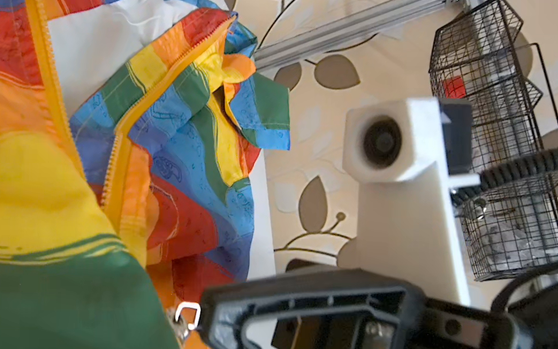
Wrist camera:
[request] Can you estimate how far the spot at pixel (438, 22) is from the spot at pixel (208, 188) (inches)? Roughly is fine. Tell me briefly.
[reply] About 27 inches.
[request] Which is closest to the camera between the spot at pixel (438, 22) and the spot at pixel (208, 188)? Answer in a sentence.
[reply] Pretty sure it's the spot at pixel (208, 188).
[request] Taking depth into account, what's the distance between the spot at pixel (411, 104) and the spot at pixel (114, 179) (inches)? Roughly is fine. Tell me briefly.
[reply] Roughly 6 inches in a straight line.
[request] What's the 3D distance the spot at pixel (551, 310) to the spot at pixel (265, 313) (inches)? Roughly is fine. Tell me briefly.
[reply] Around 6 inches, point to point.
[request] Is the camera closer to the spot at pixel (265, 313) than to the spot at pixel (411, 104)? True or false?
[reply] true
